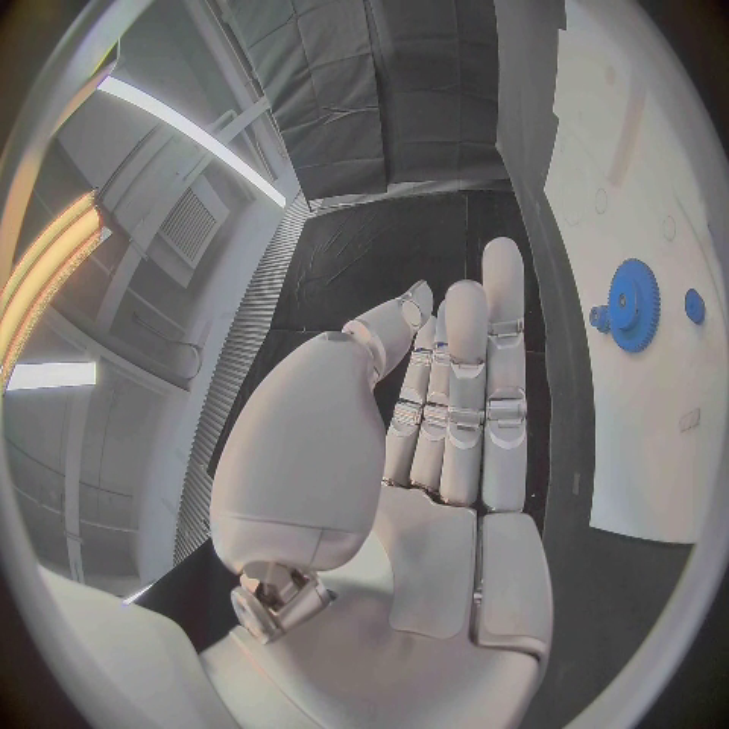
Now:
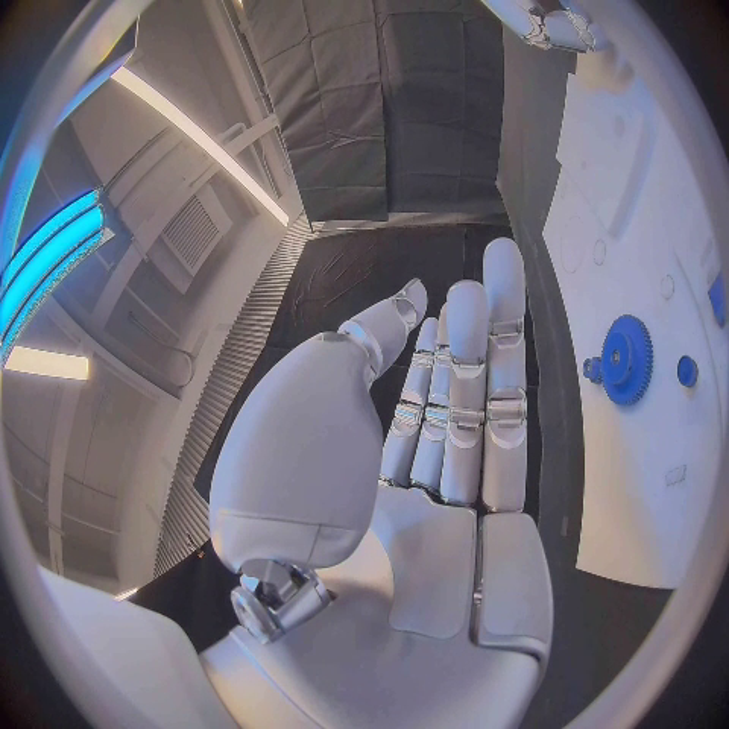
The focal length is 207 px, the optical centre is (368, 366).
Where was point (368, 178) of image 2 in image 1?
[365, 151]
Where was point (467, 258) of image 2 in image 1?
[469, 226]
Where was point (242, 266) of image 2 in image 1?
[242, 253]
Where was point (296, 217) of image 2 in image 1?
[294, 198]
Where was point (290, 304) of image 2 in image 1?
[292, 285]
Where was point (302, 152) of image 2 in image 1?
[296, 131]
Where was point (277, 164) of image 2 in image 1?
[271, 148]
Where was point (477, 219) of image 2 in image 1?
[479, 186]
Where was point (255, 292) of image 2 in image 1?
[257, 277]
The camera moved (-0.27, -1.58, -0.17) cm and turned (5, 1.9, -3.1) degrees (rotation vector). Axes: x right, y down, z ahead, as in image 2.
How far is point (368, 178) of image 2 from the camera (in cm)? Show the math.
Match in image 1: (365, 151)
Lens distortion: too large to triangulate
Estimated depth ~ 96.0 cm
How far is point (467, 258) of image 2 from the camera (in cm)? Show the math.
Match in image 1: (469, 226)
Lens distortion: too large to triangulate
Estimated depth ~ 99.2 cm
